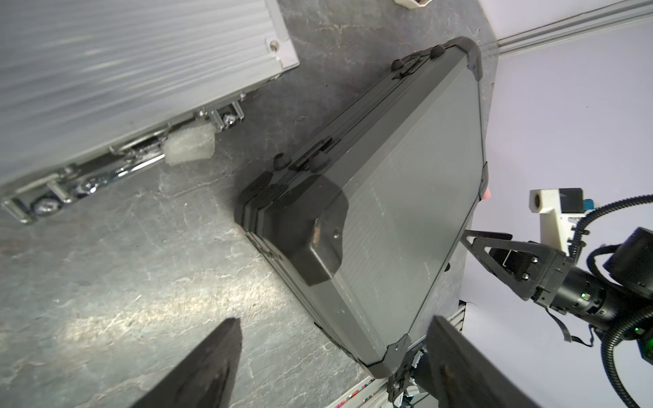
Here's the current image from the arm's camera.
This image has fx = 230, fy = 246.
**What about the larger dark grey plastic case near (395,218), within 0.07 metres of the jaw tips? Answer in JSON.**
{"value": false}

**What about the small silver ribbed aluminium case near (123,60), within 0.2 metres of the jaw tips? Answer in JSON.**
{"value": true}

